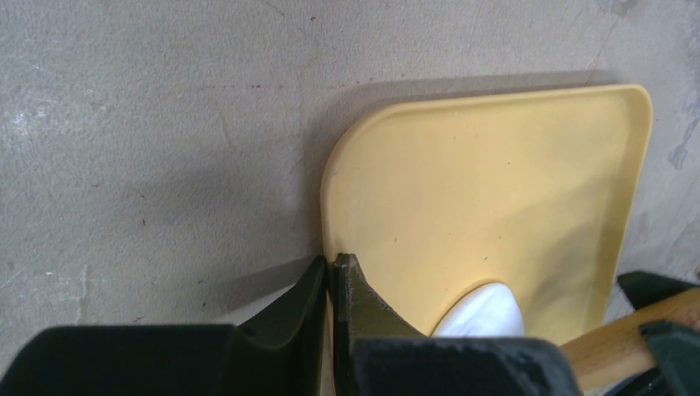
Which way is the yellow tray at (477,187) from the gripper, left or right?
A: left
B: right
B: right

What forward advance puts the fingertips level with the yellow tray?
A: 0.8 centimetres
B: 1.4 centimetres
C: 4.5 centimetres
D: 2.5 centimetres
C: 4.5 centimetres

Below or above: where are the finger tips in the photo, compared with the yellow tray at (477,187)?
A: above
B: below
B: below

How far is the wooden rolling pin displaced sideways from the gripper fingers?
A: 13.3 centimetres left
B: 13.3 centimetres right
B: 13.3 centimetres right

